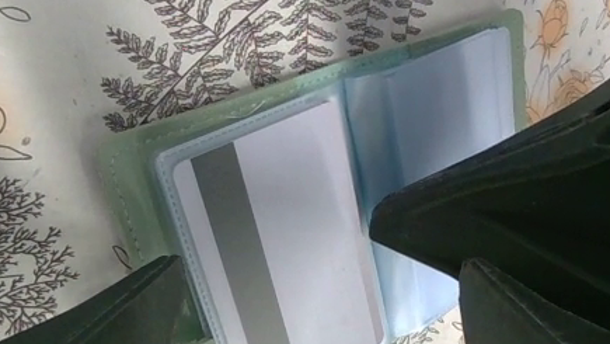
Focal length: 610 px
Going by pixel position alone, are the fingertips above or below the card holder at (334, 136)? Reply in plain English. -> The fingertips appear below the card holder at (334, 136) in the frame.
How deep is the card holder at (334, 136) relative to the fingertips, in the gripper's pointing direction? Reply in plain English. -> Only counting the approach direction, the card holder at (334, 136) is forward of the fingertip plane by 4.5 cm.
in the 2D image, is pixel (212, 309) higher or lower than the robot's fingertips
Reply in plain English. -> In the 2D image, pixel (212, 309) appears lower than the robot's fingertips.
